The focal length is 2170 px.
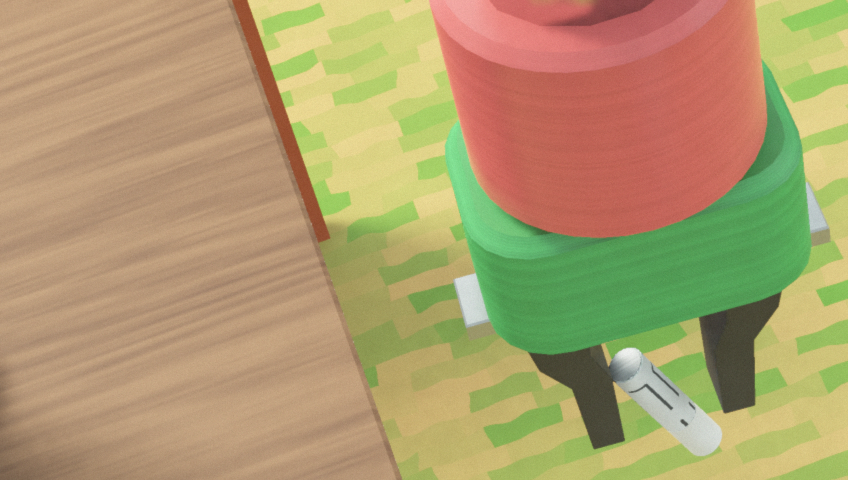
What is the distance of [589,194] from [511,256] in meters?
0.029

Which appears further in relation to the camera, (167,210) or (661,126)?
(167,210)

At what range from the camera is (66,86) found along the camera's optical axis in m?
0.914

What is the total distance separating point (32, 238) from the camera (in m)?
0.871

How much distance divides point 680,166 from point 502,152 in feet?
0.128

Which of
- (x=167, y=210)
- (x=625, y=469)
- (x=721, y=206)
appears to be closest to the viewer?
(x=721, y=206)

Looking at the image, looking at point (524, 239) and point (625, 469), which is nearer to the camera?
point (524, 239)

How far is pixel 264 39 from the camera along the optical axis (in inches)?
76.93

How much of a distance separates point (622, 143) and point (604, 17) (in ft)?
0.094

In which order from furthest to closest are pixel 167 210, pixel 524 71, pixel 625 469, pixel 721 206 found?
1. pixel 625 469
2. pixel 167 210
3. pixel 721 206
4. pixel 524 71

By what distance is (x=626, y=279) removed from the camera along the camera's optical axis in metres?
0.502

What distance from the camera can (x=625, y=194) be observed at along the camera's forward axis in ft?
1.554

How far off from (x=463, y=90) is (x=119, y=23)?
0.480m

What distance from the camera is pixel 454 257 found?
1.785m

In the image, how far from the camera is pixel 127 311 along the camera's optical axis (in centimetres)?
84.3

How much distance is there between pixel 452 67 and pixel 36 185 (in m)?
0.444

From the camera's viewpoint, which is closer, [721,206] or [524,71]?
[524,71]

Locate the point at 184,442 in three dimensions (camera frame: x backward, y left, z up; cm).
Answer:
(-80.5, 8.9, -7.5)

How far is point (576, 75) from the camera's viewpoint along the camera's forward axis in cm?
44.8

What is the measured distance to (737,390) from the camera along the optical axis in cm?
57.0

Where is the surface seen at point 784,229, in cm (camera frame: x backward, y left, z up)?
(-50.4, -8.4, 0.2)

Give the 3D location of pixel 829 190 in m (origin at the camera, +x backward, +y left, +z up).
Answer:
(-1.762, -0.330, 0.040)

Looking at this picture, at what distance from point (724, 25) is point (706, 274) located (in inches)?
2.89
